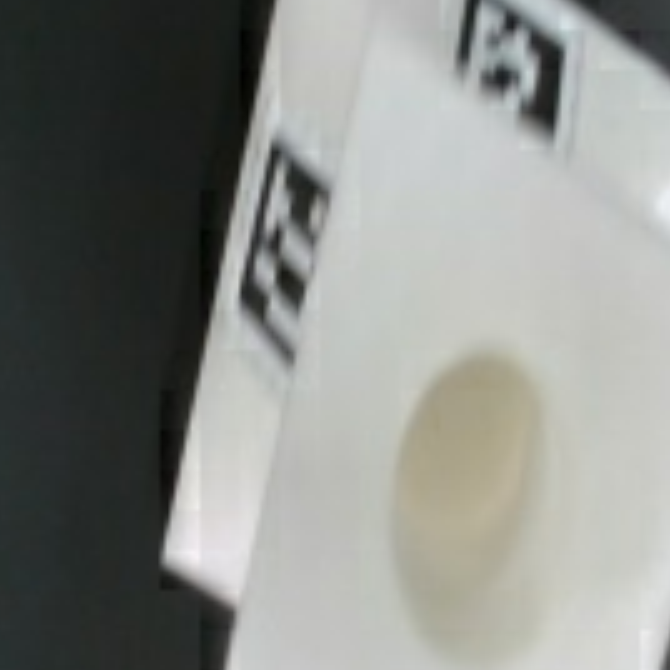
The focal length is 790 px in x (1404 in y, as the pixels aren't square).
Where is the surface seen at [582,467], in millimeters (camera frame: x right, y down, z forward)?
(33, 10, 103)

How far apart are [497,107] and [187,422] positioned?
0.09 m

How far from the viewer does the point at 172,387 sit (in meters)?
0.17

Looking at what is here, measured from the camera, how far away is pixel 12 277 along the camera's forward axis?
16.6cm

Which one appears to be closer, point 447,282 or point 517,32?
point 447,282

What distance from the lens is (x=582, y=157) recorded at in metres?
0.14

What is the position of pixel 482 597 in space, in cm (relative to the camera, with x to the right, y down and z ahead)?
(2.2, 2.2, 11.5)

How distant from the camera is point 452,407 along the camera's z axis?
12.5 centimetres

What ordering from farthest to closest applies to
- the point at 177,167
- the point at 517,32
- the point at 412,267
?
the point at 177,167, the point at 517,32, the point at 412,267

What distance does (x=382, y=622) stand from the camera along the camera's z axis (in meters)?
0.10

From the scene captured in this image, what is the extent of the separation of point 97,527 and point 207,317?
0.117 ft

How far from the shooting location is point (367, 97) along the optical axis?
0.317 feet

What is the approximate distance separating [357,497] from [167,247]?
76 millimetres

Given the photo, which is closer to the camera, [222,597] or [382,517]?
[382,517]

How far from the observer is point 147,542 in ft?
0.57

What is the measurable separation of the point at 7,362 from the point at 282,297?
6.2 cm

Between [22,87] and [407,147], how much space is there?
9.7 cm

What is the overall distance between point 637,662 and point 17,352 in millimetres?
126

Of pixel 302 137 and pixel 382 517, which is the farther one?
pixel 302 137

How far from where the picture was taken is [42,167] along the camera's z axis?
163 mm

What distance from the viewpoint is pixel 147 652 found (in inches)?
6.93

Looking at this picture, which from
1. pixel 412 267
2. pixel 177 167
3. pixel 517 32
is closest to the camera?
pixel 412 267

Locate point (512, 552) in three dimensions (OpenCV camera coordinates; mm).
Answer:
(27, 19, 119)
